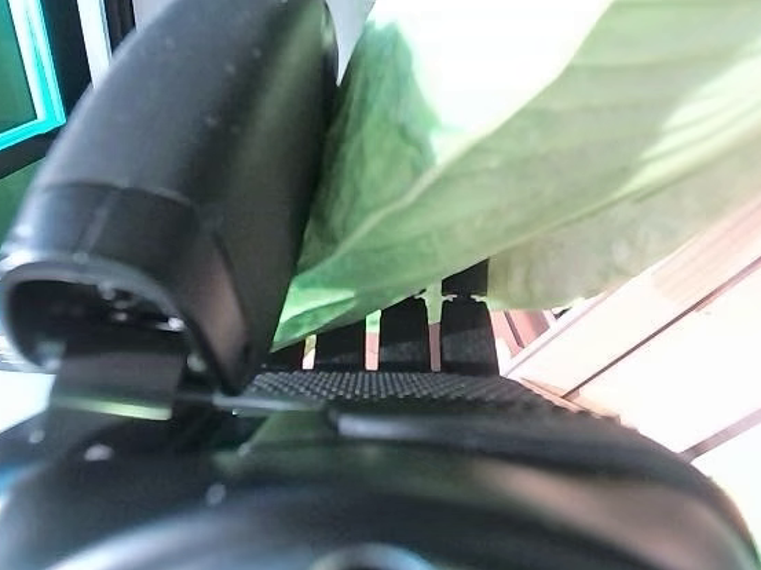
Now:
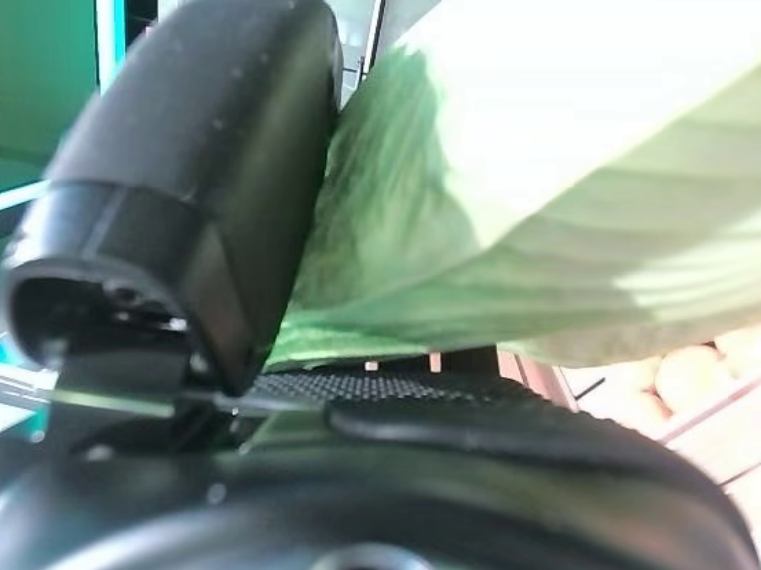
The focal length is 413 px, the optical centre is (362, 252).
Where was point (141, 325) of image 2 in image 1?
on the gripper
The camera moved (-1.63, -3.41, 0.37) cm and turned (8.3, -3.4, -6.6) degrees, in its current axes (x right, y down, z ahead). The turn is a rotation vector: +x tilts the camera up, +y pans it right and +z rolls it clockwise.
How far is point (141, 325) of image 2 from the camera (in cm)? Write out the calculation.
Match in image 1: it moves with the camera, so can't triangulate
Estimated depth ≈ 5.3 cm
